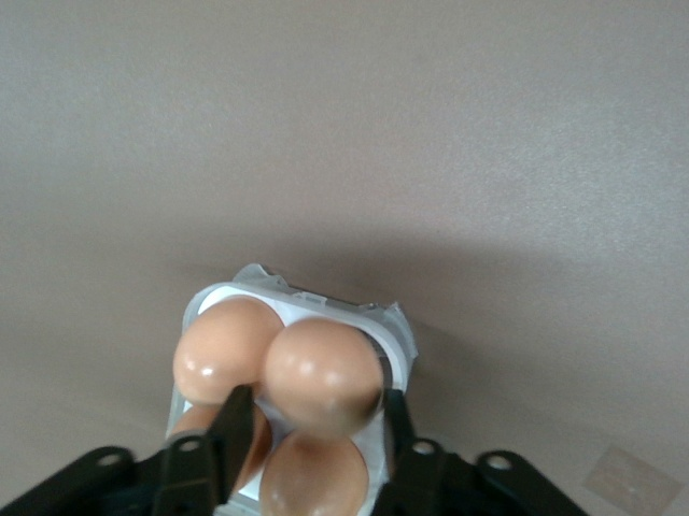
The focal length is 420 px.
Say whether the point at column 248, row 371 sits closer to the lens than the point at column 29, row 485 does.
Yes.
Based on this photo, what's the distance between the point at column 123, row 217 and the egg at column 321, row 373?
16.3 centimetres.
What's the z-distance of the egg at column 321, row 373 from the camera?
14.4 centimetres.
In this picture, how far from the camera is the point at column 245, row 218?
21.3 centimetres.
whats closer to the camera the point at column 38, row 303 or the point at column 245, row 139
The point at column 245, row 139.
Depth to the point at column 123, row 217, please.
23.6 centimetres.
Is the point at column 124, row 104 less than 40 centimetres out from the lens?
Yes.
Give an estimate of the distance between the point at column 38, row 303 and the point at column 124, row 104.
13.8 centimetres.
